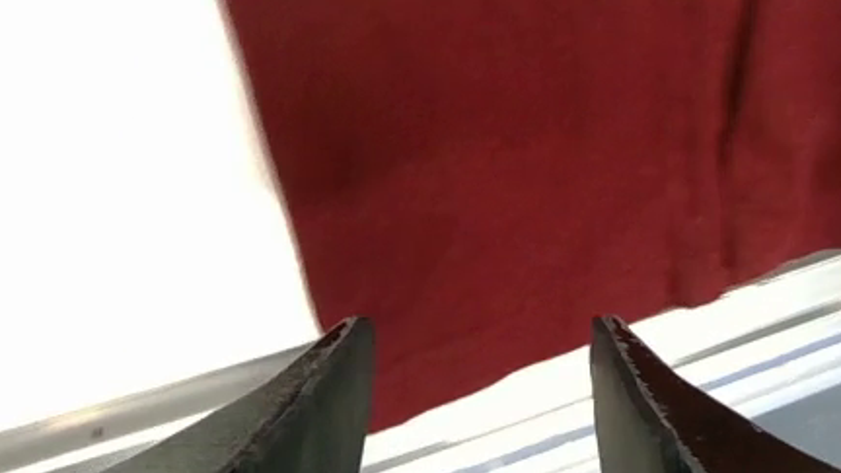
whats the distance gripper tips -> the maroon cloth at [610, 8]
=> 9.1 centimeters.
